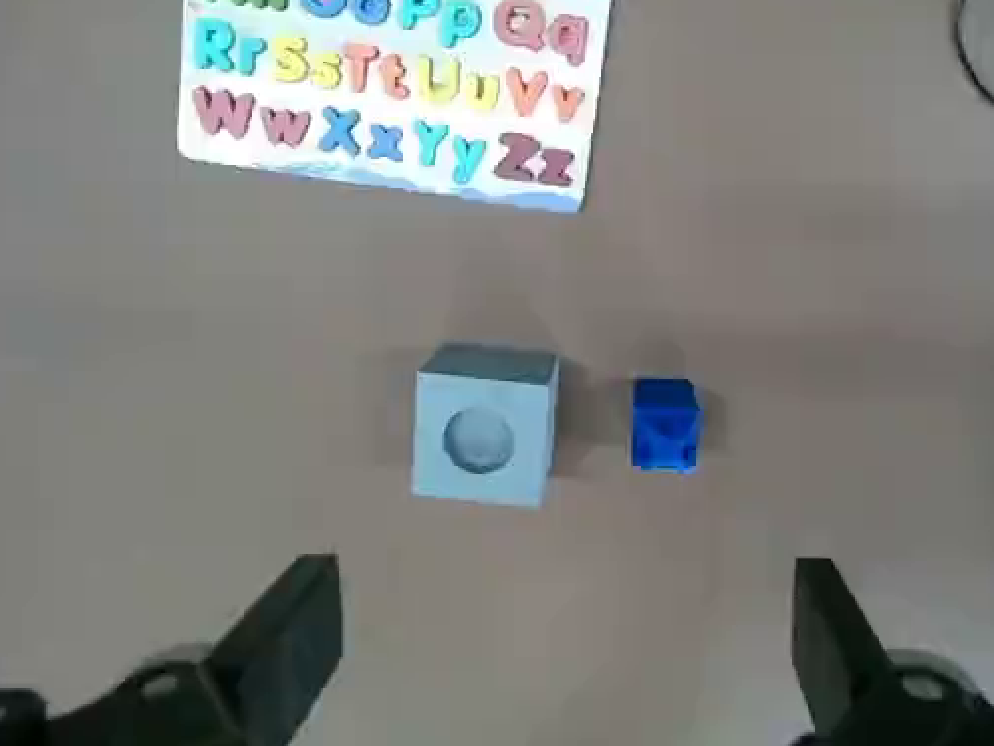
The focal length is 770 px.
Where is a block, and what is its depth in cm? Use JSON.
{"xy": [483, 397], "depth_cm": 52.5}
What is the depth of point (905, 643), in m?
0.641
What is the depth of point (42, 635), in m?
0.662
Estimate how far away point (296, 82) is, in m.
0.553
